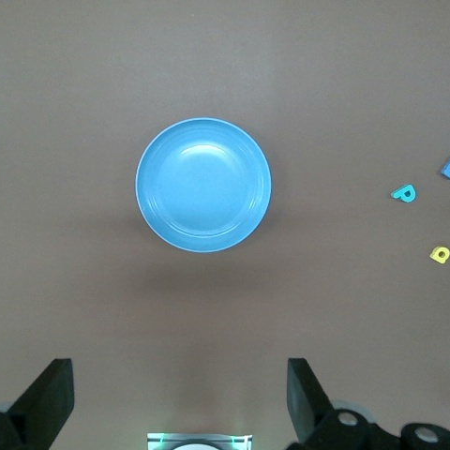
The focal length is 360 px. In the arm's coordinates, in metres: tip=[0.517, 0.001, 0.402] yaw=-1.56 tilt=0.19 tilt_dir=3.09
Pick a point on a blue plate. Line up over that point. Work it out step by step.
Blue plate: at (202, 182)
Going straight down, the gripper lands at: (200, 196)
Gap right in the picture: about 0.004 m
Gap up in the picture: about 0.021 m
Picture right, in the arm's axes = (cos(yaw), sin(yaw)) = (cos(-1.56), sin(-1.56)) = (0.011, -1.000)
Picture up, in the arm's axes = (-sin(yaw), cos(yaw)) = (1.000, 0.011)
Move = gap right * picture right + gap up * picture up = 0.004 * (0.011, -1.000) + 0.021 * (1.000, 0.011) = (0.021, -0.004) m
Target = tip + move = (0.517, 0.001) + (0.021, -0.004) = (0.538, -0.003) m
Length of the move = sqrt(0.021^2 + (-0.004)^2) = 0.021 m
Already lined up (within 0.02 m)? 0.021 >= 0.02, so no
